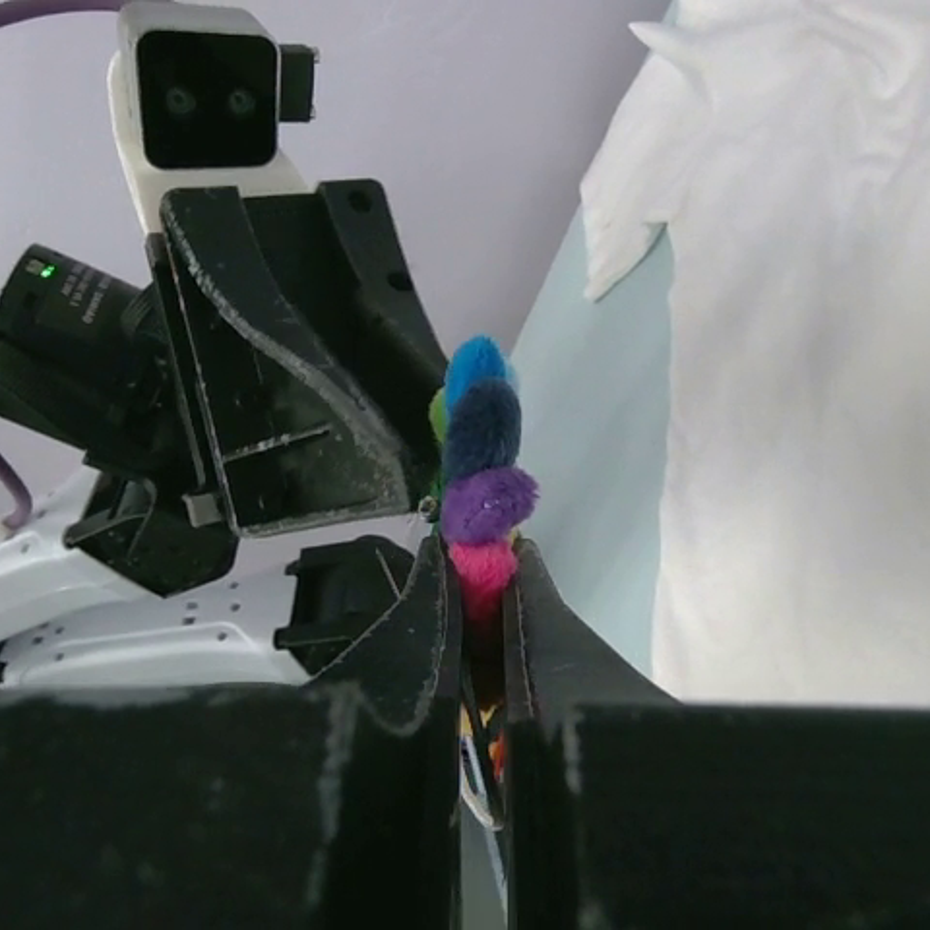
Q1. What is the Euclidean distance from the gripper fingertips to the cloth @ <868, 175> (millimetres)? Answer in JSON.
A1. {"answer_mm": 288}

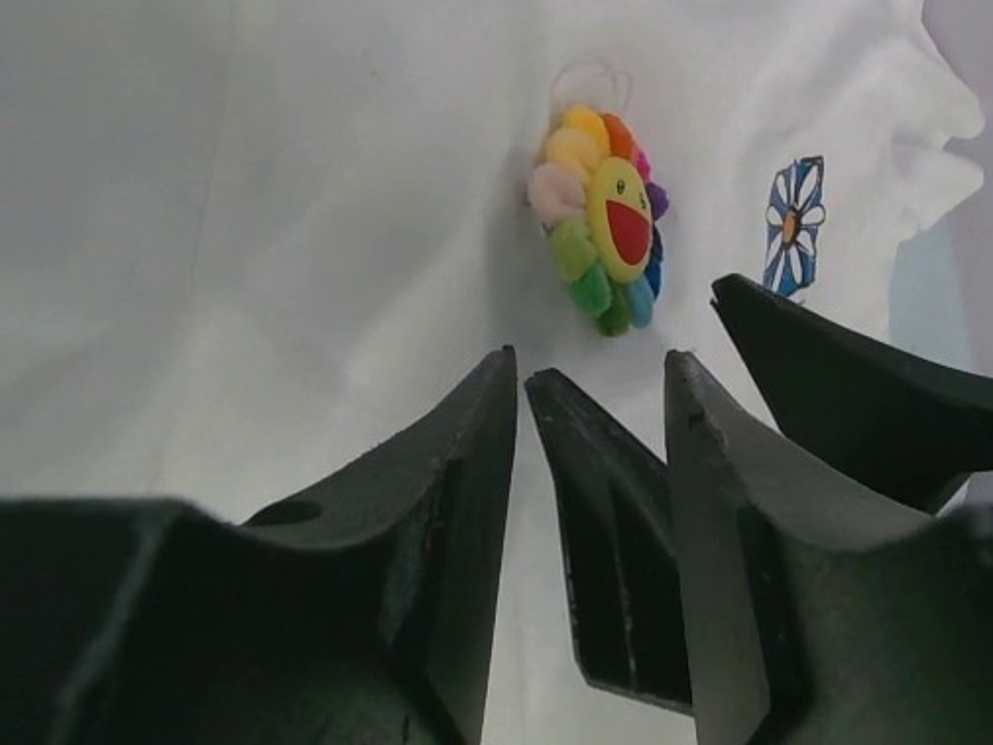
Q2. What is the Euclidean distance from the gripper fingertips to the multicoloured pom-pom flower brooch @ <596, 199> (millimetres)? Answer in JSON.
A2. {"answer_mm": 88}

